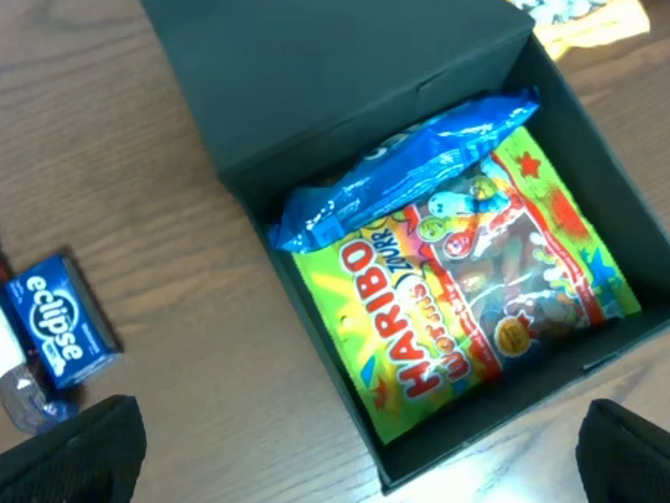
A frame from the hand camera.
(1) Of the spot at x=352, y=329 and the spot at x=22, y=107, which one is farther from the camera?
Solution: the spot at x=22, y=107
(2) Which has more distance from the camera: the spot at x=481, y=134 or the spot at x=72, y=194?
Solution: the spot at x=72, y=194
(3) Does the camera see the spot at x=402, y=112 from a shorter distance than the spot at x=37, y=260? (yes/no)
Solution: yes
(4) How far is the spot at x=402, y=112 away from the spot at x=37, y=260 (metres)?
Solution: 0.269 m
